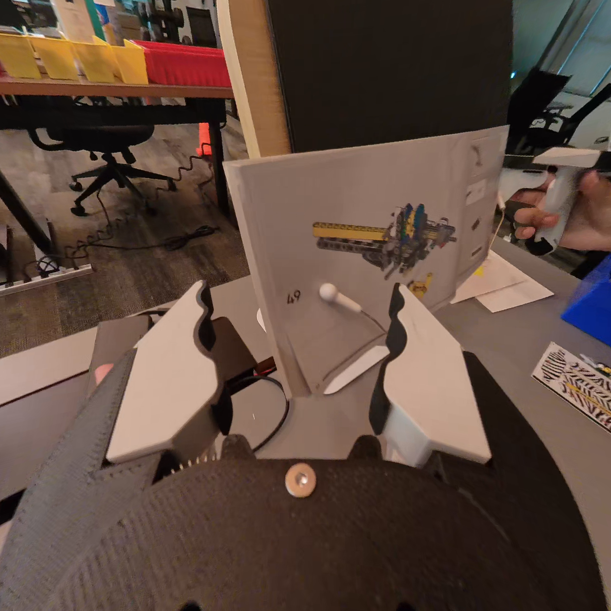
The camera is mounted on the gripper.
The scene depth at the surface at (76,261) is 5ft.
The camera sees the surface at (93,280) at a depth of 4ft.
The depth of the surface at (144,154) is 8ft.
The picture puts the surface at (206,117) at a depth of 4ft.
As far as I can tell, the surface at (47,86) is 3ft from the camera.
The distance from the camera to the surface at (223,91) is 4ft.
